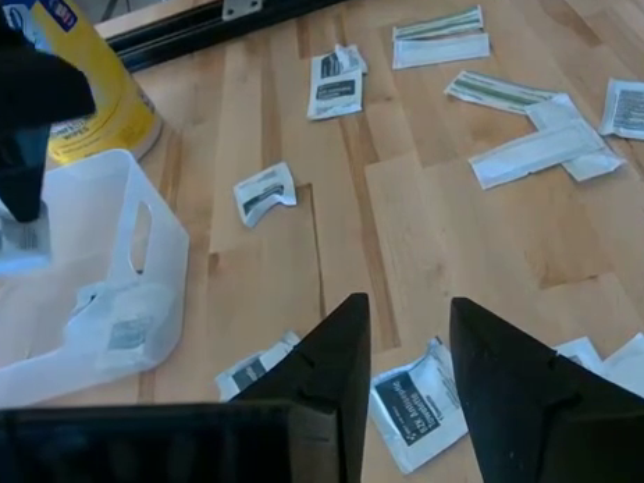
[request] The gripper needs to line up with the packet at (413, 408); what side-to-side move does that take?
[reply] Right: 1.2 cm.
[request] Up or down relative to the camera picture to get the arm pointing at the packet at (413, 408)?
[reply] Down.
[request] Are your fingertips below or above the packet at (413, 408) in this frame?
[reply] Above.
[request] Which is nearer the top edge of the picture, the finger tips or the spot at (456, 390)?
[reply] The finger tips.
